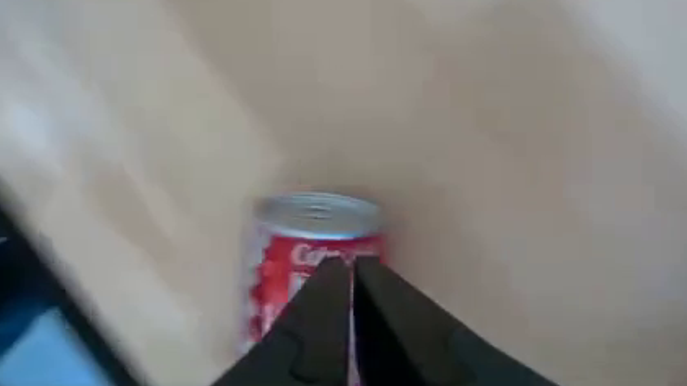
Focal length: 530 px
The distance between the lens and the surface at (625, 237) is twenty-three centimetres.
The Euclidean distance from the surface at (625, 237) to the red can at (283, 273) measures fourteen centimetres.
The image puts the surface at (542, 134) at a depth of twenty-three centimetres.
The distance from the camera to the surface at (627, 179) comes out to twenty-two centimetres.
Looking through the camera, the red can at (283, 273) is about twenty-two centimetres away.
